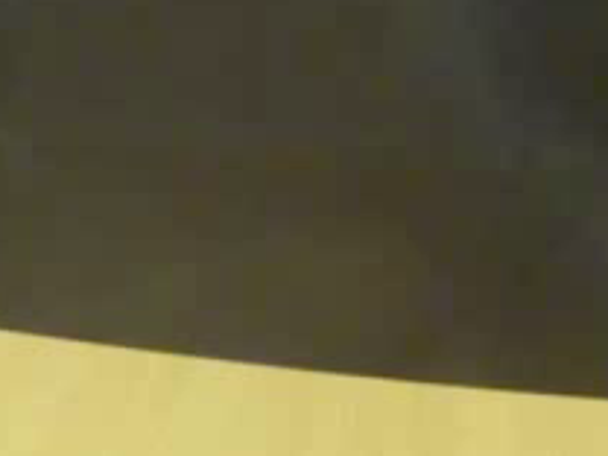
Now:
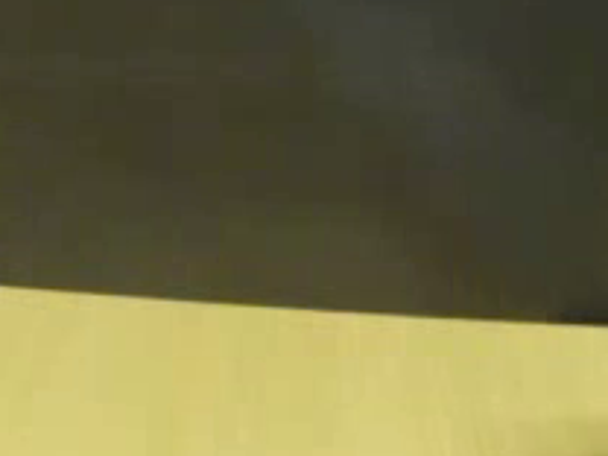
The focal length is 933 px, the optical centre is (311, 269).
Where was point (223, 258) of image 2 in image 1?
[343, 327]
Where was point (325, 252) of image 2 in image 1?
[448, 325]
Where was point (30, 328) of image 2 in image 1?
[142, 390]
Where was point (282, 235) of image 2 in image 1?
[405, 306]
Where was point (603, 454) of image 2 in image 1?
out of view
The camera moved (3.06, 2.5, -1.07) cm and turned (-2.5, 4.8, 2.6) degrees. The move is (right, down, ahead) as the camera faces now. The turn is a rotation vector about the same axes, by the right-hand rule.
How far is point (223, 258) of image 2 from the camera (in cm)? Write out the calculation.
Match in image 1: (343, 327)
Lens distortion: too large to triangulate
Estimated depth ≈ 62.7 cm
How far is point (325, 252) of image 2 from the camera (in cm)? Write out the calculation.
Match in image 1: (448, 325)
Lens distortion: too large to triangulate
Estimated depth ≈ 62.5 cm
